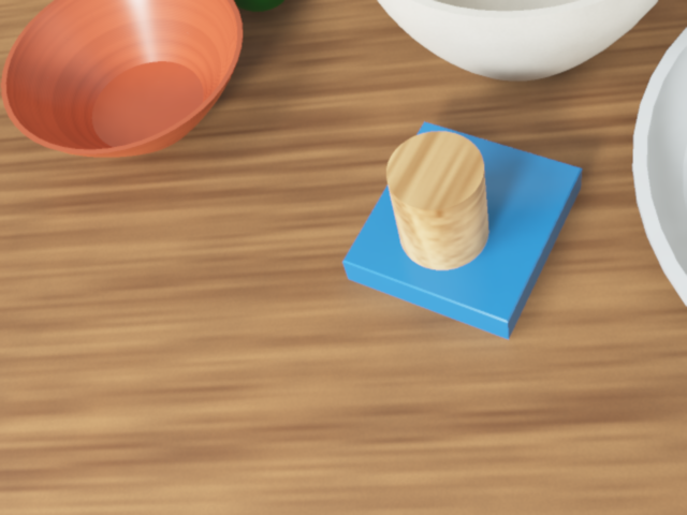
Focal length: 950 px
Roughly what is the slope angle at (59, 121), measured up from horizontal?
About 51°.
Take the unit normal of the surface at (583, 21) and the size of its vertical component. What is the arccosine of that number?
About 82°.
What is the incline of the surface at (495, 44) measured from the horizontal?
About 76°.
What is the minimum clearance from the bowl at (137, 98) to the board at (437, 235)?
About 0.07 meters.
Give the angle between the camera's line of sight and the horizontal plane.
About 57°.
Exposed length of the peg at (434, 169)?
About 0.03 meters.
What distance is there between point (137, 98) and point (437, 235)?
About 0.15 meters.
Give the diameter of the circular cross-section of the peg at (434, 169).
About 0.03 meters.
